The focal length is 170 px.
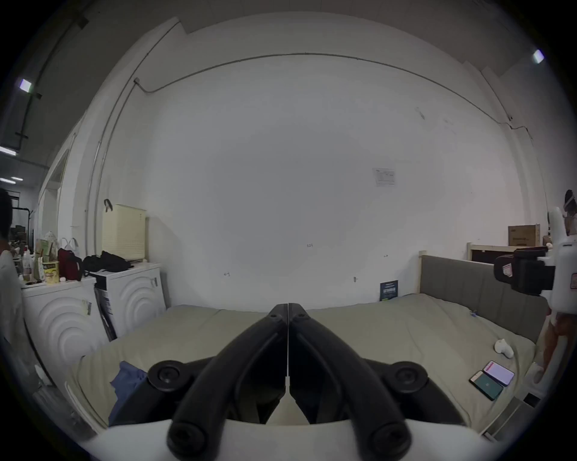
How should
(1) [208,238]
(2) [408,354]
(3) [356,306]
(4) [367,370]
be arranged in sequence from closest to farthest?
(4) [367,370] → (2) [408,354] → (3) [356,306] → (1) [208,238]

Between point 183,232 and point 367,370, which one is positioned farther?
point 183,232

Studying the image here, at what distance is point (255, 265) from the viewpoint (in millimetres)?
1228

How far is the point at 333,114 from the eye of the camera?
1.276m

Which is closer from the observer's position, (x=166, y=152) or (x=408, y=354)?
(x=408, y=354)

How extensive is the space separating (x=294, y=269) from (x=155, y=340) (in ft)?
3.322

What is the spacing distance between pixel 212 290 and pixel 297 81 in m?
2.140

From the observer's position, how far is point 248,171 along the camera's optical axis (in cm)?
127.0

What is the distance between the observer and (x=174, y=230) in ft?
4.154

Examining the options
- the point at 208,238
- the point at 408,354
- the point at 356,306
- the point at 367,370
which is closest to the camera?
the point at 367,370

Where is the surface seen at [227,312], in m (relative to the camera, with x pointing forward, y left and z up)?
(1.074, 0.437, -0.580)

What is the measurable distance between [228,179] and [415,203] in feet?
5.220

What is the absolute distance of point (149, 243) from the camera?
1267 millimetres

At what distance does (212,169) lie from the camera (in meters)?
1.282

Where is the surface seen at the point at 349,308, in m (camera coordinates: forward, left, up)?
(1.080, -0.428, -0.551)

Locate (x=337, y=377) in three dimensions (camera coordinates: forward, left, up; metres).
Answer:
(0.044, -0.017, -0.052)

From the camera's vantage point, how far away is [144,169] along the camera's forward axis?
51.84 inches

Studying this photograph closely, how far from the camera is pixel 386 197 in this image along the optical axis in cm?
122.7

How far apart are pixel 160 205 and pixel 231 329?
1262 mm

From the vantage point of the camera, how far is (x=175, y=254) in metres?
1.255

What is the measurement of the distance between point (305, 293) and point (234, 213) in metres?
0.807

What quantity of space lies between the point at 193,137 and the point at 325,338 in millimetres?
1812
